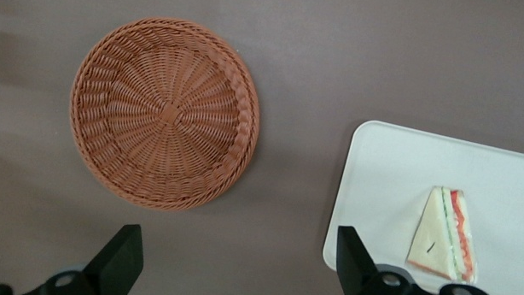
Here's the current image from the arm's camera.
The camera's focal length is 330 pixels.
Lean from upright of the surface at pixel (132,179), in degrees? 43
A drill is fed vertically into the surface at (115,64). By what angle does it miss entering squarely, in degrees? 55
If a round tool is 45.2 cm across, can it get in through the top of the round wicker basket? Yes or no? no
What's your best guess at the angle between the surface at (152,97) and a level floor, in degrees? 2
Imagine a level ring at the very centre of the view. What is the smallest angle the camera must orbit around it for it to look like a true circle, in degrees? 11
